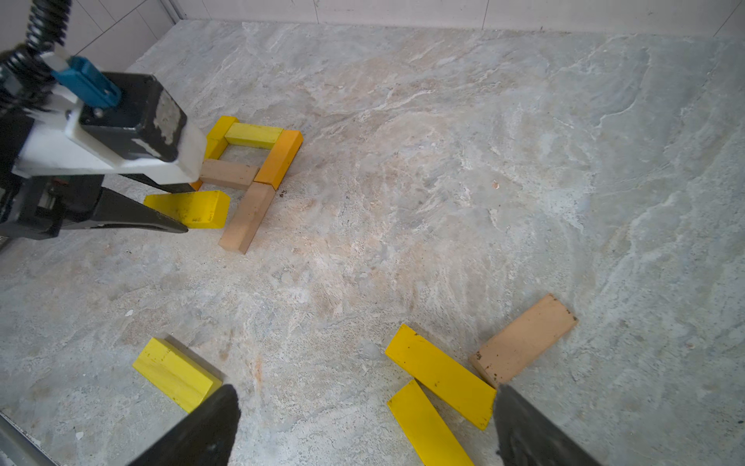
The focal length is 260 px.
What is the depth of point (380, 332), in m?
0.252
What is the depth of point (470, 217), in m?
0.290
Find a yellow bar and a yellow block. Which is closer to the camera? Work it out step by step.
Yellow bar: at (433, 440), depth ~ 20.0 cm
Yellow block: at (430, 366), depth ~ 22.1 cm
Depths: 20.0 < 22.1
Closer to the camera: yellow bar
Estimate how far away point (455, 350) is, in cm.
23.6
